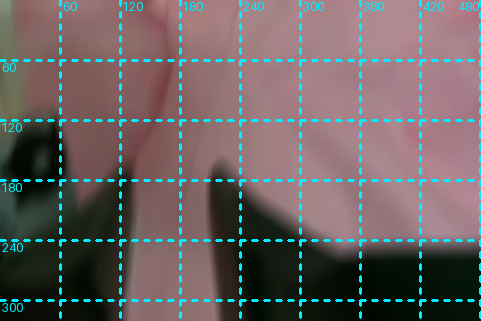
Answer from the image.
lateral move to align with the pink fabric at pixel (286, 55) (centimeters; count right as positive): +6.9
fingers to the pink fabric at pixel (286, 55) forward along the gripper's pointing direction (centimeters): 12.1
